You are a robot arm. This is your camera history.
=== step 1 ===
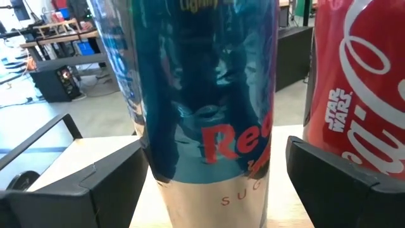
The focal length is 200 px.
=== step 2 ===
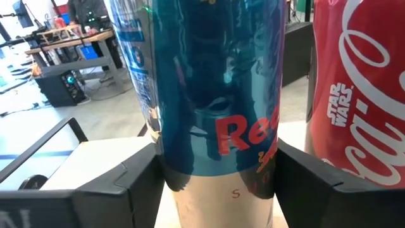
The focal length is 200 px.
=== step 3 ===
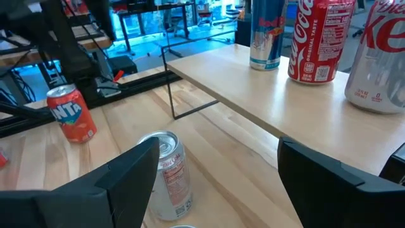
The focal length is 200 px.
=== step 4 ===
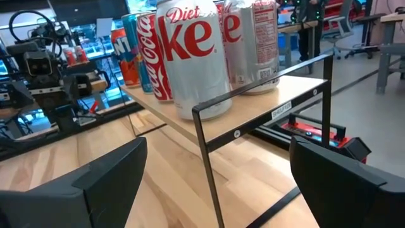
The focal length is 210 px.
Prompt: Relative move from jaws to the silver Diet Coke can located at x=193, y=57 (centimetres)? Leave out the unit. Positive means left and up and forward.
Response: (+1.9, +3.6, +11.6)

